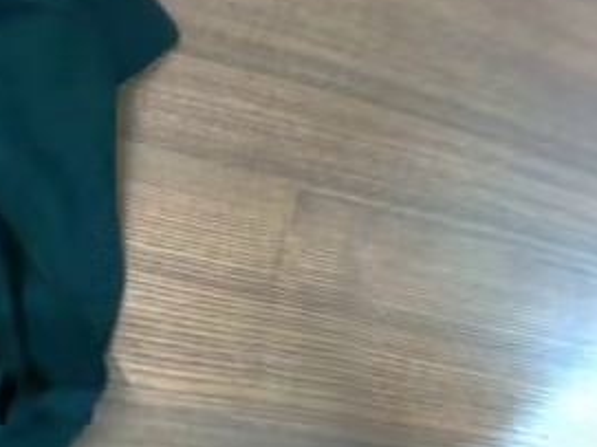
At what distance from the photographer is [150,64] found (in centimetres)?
29.7

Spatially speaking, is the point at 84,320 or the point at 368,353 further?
the point at 368,353

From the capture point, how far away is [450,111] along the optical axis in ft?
1.178

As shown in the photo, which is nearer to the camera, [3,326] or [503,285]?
[3,326]

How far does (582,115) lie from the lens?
1.296 feet

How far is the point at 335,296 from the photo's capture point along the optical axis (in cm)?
32.2

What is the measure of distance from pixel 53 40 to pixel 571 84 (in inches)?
10.82

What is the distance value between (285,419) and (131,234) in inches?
4.06

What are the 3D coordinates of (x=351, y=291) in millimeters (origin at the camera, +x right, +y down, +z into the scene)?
(23, 31, 325)

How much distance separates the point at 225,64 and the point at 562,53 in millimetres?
190

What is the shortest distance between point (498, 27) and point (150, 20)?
0.600 ft

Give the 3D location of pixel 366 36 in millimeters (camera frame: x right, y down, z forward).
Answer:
(31, -87, 343)

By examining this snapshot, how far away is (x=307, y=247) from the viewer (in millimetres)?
318

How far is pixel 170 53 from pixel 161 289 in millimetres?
99

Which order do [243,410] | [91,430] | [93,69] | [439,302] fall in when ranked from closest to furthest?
1. [93,69]
2. [91,430]
3. [243,410]
4. [439,302]

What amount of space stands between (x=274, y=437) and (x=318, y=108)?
146 millimetres

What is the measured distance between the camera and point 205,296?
0.971 feet

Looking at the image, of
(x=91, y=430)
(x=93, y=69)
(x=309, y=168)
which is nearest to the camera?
(x=93, y=69)

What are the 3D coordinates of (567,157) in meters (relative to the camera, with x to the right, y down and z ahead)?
(0.139, -0.034, 0.387)

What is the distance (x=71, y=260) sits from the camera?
10.16 inches

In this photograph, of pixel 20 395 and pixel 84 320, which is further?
pixel 84 320

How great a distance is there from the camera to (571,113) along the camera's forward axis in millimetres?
392

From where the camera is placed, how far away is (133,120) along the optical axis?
291mm
